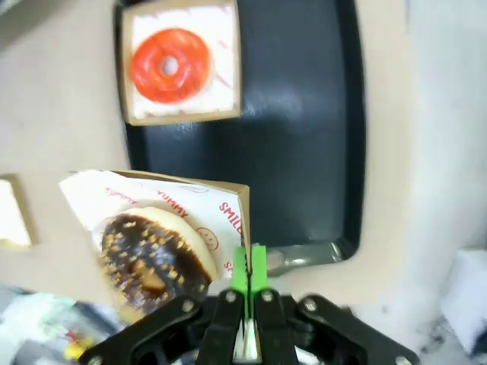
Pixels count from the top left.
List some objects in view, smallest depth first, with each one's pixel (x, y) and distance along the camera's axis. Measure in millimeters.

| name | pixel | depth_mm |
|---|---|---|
| chocolate donut | [153, 256] | 153 |
| red donut | [148, 72] | 273 |
| black tray | [297, 141] | 325 |

